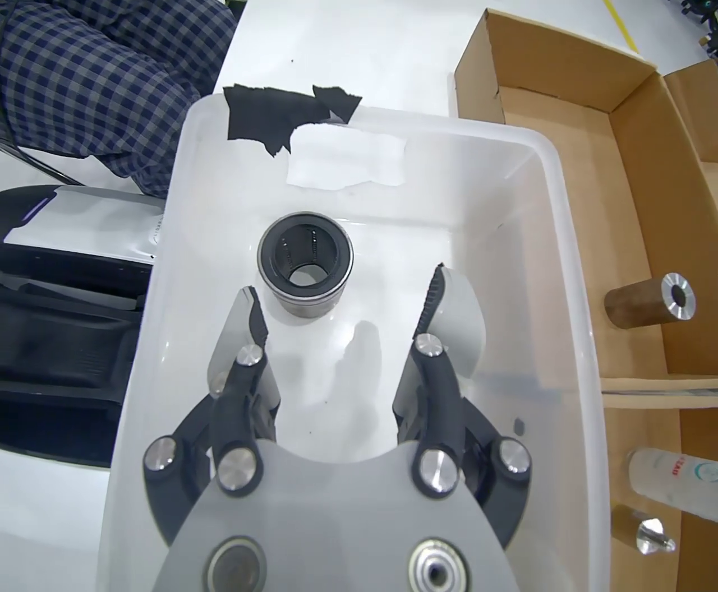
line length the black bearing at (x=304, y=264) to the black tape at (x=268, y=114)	0.10 metres
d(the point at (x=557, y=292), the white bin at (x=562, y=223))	0.04 metres
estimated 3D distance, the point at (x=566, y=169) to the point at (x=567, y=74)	0.11 metres
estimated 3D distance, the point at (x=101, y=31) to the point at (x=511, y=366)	0.65 metres
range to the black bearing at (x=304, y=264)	0.20 metres
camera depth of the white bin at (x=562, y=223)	0.13 metres
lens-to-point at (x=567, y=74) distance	0.26 metres
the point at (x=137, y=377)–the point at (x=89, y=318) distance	0.53 metres
